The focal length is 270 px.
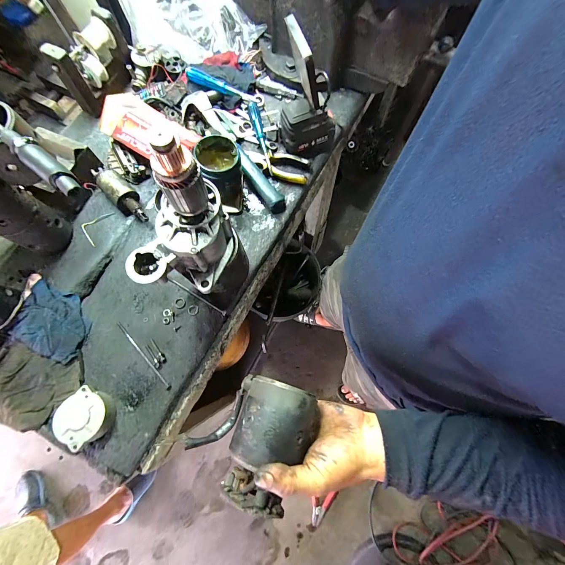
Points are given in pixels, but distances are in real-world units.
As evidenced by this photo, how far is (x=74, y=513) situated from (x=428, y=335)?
1.597m

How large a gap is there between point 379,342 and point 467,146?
8.29 inches

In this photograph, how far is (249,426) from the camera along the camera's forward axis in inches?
11.20

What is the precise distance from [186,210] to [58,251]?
39.9 centimetres

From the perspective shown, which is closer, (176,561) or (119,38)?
(119,38)

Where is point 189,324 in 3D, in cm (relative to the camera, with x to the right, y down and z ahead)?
(-18.6, 8.4, 54.4)

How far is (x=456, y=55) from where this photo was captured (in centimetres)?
22.2

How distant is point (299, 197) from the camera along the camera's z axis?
618mm

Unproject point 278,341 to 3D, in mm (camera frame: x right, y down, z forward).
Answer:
(-19, 282, 1302)

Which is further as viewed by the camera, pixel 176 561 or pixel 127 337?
pixel 176 561

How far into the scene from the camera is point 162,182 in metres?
0.313

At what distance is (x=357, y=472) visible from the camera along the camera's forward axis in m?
0.263

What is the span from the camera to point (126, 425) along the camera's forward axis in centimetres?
49.3

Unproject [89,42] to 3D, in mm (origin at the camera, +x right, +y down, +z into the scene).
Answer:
(-398, -495, 565)

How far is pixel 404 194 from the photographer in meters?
0.261

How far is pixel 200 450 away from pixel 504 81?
143.2 cm

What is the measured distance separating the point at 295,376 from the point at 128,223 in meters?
0.964

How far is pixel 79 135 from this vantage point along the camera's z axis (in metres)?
0.632

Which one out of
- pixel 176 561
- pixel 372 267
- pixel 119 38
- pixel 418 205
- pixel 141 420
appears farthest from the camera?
pixel 176 561

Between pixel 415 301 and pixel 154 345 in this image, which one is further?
pixel 154 345

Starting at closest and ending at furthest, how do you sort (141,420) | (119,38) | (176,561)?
(141,420), (119,38), (176,561)

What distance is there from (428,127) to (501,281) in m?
0.149

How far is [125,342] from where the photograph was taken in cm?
53.7
